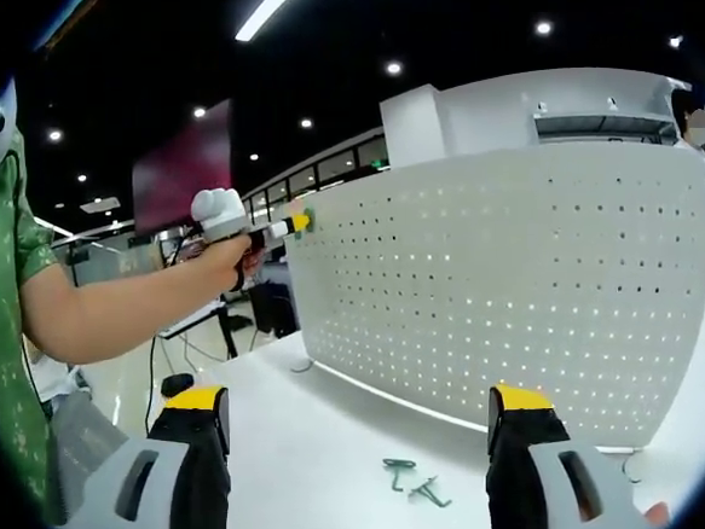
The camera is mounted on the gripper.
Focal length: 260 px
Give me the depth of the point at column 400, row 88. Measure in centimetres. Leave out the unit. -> 271.2
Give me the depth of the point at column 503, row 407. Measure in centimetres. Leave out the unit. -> 7.9
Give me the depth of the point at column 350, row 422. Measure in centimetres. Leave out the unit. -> 36.0
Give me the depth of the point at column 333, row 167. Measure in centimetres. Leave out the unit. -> 446.7
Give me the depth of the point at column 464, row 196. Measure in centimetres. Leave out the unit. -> 25.4
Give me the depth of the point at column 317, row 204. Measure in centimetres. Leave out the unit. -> 43.9
